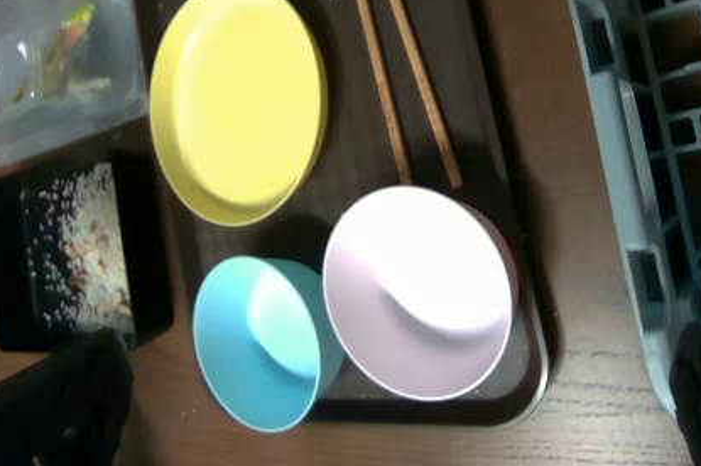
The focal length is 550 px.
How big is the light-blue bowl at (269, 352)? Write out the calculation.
Real size ~ 12.1 cm
Edge pixels: (239, 257), (293, 426)
Size in the image = sqrt((293 - 239)**2 + (426 - 257)**2) = 177 px
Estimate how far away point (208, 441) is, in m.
0.475
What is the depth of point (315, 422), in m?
0.405
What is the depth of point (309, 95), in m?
0.390
